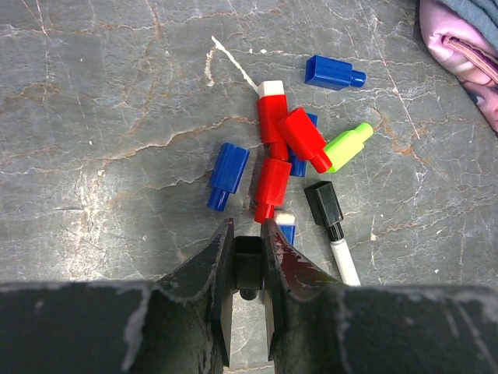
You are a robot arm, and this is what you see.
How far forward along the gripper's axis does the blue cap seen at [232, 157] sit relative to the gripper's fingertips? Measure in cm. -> Approximately 2.5 cm.
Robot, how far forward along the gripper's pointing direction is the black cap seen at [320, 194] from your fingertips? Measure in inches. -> Approximately 0.8 in.
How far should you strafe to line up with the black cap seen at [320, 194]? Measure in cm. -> 3.9 cm to the right.
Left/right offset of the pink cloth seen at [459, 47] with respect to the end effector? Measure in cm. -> 13.0 cm to the right.
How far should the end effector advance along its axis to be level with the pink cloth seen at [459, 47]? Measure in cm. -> Approximately 10.3 cm.
